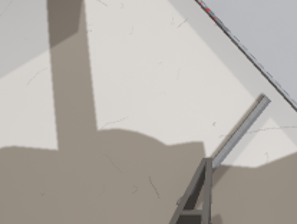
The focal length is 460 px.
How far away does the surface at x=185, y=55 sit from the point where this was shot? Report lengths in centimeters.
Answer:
18.2
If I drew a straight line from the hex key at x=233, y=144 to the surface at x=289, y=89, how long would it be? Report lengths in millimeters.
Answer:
28
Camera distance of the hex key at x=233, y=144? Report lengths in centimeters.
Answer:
16.3
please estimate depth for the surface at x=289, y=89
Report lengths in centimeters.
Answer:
15.3
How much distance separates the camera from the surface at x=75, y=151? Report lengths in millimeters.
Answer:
189
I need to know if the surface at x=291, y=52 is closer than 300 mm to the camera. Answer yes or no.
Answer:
Yes.
